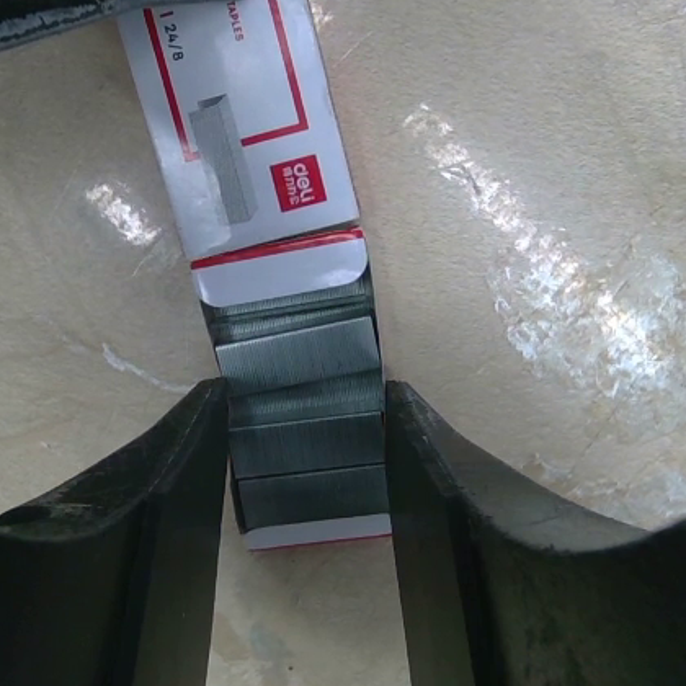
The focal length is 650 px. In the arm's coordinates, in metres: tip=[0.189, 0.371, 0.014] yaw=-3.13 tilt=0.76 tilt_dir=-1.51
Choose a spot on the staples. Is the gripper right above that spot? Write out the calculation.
Staples: at (298, 407)
Spot straight below the gripper: (307, 395)
Gap right in the picture: about -0.002 m
Gap up in the picture: about -0.001 m
Picture right, in the arm's axes = (cos(yaw), sin(yaw)) = (cos(-3.13), sin(-3.13)) = (-1.000, -0.012)
Picture up, in the arm's axes = (-sin(yaw), cos(yaw)) = (0.012, -1.000)
Move = gap right * picture right + gap up * picture up = -0.002 * (-1.000, -0.012) + (-0.001) * (0.012, -1.000) = (0.002, 0.001) m
Goal = tip + move = (0.189, 0.371) + (0.002, 0.001) = (0.191, 0.372) m
Length of the move = sqrt(0.002^2 + 0.001^2) = 0.002 m
Lined up (within 0.02 m)? 0.002 < 0.02, so yes
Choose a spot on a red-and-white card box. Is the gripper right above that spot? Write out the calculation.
Red-and-white card box: at (244, 146)
Spot straight below the gripper: (307, 395)
Gap right in the picture: about -0.012 m
Gap up in the picture: about 0.055 m
Picture right, in the arm's axes = (cos(yaw), sin(yaw)) = (cos(-3.13), sin(-3.13)) = (-1.000, -0.012)
Picture up, in the arm's axes = (-sin(yaw), cos(yaw)) = (0.012, -1.000)
Move = gap right * picture right + gap up * picture up = -0.012 * (-1.000, -0.012) + 0.055 * (0.012, -1.000) = (0.013, -0.055) m
Goal = tip + move = (0.189, 0.371) + (0.013, -0.055) = (0.202, 0.316) m
Length of the move = sqrt(0.013^2 + (-0.055)^2) = 0.057 m
Lined up (within 0.02 m)? 0.057 >= 0.02, so no
